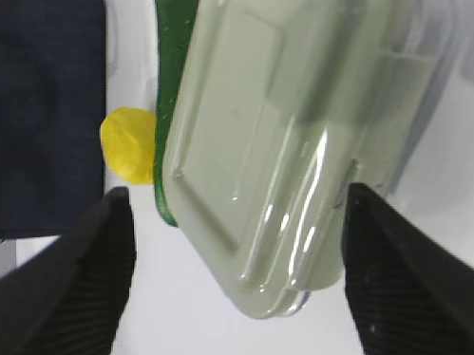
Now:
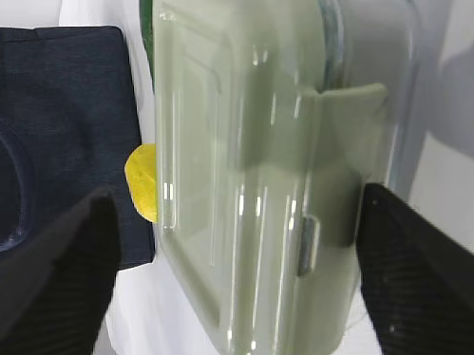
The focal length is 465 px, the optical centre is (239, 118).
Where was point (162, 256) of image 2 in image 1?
hidden
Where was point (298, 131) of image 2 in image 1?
[367, 83]
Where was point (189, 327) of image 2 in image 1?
[134, 293]
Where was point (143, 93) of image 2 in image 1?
[120, 60]
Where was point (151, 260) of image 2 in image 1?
hidden
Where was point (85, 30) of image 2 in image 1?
out of view
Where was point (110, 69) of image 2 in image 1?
[87, 31]
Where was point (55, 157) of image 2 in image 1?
[17, 109]
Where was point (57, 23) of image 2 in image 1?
out of view
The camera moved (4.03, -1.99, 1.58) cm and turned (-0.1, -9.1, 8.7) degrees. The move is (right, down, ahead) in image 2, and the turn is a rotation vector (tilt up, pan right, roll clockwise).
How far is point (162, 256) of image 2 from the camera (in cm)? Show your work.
In image 1: hidden, so can't triangulate
Depth by eye ≈ 44.2 cm
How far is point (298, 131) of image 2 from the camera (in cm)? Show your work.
In image 1: (367, 83)
Lens distortion: small
Without the rotation = (367, 83) rotated by (0.1, 9.1, -8.7) degrees = (443, 54)
Disparity in x = 443 − 298 = 145 px
Pixels from centre = 443 − 239 = 204 px
Depth = (focal length × move right − pixels from centre × move ahead) ÷ disparity = (465 × 4.03 − 204 × 1.58) ÷ 145 = (1873.95 − 322.32) ÷ 145 = 1551.63 ÷ 145 = 10.7 cm
